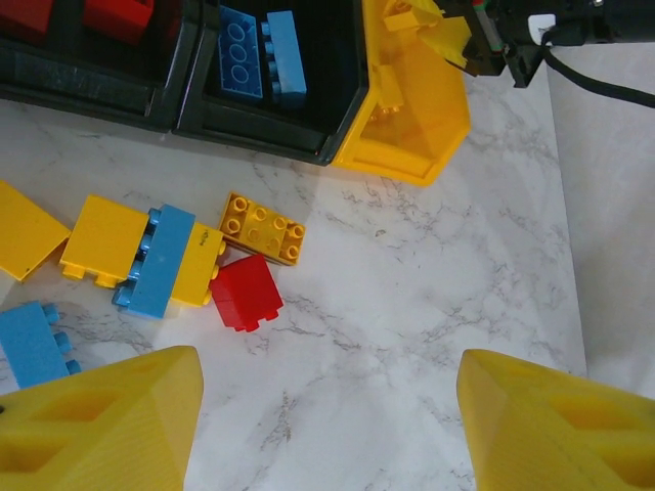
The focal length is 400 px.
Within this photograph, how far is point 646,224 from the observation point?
0.579 m

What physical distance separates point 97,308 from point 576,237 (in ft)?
2.242

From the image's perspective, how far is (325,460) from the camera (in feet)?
0.988

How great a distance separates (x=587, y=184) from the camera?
64.3 cm

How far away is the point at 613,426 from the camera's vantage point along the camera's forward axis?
0.064m

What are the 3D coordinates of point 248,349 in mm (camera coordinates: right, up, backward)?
(-54, -74, -279)

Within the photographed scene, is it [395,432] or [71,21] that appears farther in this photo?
[395,432]

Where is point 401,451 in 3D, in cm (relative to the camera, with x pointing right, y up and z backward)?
(6.6, -18.2, -34.8)

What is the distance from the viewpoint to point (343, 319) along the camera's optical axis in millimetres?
333

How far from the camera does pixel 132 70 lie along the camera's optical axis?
25.5 centimetres

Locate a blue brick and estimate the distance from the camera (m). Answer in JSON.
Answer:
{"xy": [159, 261], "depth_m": 0.223}

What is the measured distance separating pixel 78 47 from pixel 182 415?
0.250 meters

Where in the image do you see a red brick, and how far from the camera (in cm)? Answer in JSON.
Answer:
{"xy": [246, 292], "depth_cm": 25.1}

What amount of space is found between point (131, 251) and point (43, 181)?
67 millimetres

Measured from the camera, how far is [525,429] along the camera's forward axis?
64 millimetres

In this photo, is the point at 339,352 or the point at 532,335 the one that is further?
the point at 532,335

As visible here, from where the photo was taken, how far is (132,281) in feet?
0.716

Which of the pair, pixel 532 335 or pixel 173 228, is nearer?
pixel 173 228
